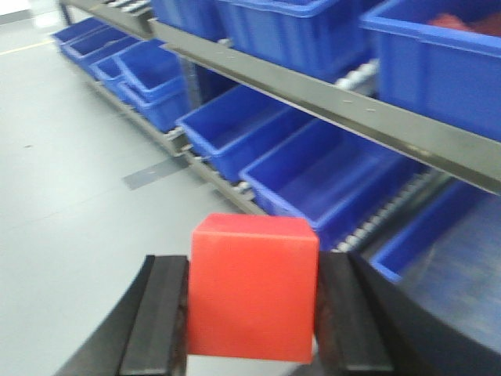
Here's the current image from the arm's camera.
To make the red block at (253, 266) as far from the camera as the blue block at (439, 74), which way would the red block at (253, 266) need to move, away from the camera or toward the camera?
away from the camera
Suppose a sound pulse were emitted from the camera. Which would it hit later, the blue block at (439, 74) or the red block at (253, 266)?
the blue block
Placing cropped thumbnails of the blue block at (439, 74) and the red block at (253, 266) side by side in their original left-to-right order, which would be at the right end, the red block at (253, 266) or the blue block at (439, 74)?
the blue block
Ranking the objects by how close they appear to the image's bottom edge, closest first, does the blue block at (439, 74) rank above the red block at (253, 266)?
no
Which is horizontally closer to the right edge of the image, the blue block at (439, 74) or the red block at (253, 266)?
the blue block
